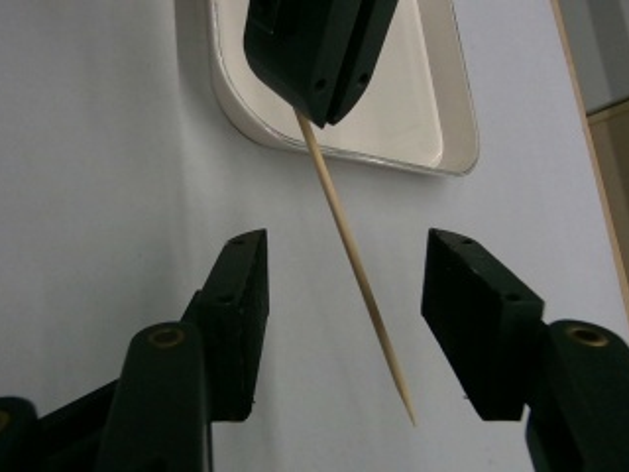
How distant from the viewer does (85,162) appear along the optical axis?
117 mm

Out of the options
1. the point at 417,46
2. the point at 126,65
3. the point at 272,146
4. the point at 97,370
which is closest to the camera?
the point at 97,370

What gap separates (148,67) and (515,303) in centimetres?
12.7

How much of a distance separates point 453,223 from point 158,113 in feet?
0.515

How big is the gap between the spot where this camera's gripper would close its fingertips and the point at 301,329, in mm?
49

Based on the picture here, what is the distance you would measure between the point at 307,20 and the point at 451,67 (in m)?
0.180

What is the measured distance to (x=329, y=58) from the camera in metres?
0.083

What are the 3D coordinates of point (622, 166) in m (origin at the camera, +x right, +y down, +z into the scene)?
(0.830, -0.188, 1.153)

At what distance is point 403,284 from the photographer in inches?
7.53

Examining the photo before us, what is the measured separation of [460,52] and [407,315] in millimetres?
147

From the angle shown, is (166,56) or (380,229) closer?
(166,56)

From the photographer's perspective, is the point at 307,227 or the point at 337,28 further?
the point at 307,227

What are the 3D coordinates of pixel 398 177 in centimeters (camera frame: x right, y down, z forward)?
(4.0, -2.8, 20.5)

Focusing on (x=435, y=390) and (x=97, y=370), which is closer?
(x=97, y=370)

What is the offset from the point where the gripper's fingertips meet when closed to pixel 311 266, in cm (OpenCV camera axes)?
(-0.9, 0.5, 4.8)

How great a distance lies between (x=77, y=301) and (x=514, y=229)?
0.246m

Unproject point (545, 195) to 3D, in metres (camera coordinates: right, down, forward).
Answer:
(0.166, -0.029, 0.308)

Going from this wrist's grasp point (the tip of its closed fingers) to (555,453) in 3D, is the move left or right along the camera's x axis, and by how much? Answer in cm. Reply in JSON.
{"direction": "right", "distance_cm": 2.5}

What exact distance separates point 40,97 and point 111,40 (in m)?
0.030

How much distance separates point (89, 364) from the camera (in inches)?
4.22

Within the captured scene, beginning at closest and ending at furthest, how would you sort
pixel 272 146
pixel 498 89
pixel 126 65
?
pixel 126 65 < pixel 272 146 < pixel 498 89

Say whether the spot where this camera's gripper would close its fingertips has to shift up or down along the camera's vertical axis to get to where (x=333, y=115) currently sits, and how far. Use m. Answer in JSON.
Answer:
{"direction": "up", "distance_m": 0.033}

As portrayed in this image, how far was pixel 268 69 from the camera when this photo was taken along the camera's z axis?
0.087 metres

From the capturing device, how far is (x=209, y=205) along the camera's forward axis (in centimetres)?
13.9

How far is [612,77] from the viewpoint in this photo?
1.173 metres

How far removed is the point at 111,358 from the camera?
0.111 metres

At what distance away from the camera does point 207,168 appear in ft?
0.464
